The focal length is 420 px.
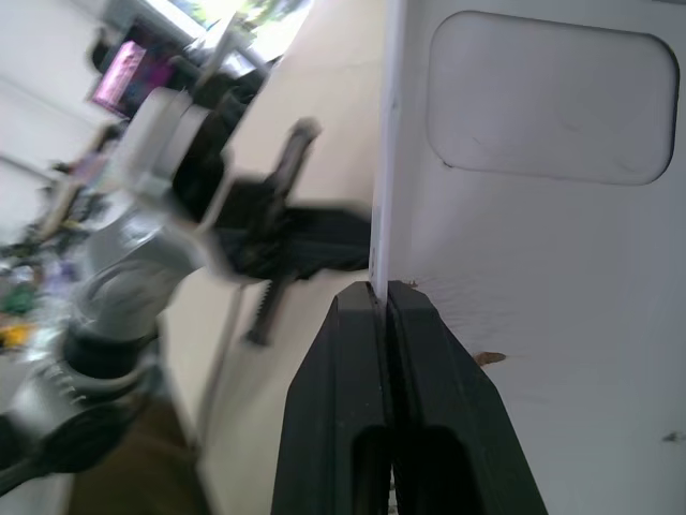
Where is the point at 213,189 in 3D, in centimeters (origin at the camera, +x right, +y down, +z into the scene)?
(-5.6, -3.1, 19.2)

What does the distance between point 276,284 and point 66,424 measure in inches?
7.39

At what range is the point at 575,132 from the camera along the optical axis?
0.123 meters

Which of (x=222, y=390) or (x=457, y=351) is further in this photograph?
(x=222, y=390)

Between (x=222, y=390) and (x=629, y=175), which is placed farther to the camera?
(x=222, y=390)

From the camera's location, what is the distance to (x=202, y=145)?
0.180 meters

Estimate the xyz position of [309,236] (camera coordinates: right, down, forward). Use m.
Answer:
(-0.013, -0.009, 0.200)

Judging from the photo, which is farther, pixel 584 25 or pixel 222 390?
pixel 222 390

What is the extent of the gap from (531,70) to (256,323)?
15.7cm

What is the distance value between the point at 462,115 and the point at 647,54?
0.066 m

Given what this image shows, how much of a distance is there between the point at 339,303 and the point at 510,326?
0.055 m

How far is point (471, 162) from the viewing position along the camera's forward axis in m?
0.116

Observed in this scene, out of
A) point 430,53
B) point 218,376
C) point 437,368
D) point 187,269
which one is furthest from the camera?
point 218,376

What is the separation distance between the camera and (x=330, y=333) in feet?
0.250

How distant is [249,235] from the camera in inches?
7.97

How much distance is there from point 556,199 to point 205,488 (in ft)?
1.066

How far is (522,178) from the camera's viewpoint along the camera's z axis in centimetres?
11.7

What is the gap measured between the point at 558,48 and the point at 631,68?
2.6cm

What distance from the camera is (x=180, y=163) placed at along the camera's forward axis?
0.565 feet

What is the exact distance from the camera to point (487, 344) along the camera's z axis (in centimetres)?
11.1

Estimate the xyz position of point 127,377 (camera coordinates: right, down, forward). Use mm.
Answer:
(-146, 84, 291)

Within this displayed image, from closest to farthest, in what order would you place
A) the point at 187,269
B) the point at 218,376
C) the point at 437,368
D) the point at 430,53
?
the point at 437,368, the point at 430,53, the point at 187,269, the point at 218,376

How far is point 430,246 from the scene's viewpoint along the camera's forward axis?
0.360 ft
